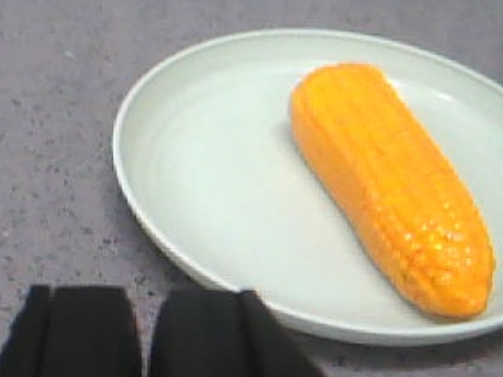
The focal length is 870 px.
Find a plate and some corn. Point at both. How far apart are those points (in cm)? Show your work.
Plate: pixel (215, 183), depth ≈ 38.1 cm
Corn: pixel (369, 151), depth ≈ 34.6 cm
Offset in the image plane ≈ 6.0 cm
Depth offset = 38.1 - 34.6 = 3.5 cm
Straight-line distance = √(offset in the image plane² + depth offset²) = √(6.0² + 3.5²) = 6.9 cm
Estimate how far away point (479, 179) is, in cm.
39.1
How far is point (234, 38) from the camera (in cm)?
43.3
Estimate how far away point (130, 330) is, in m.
0.10
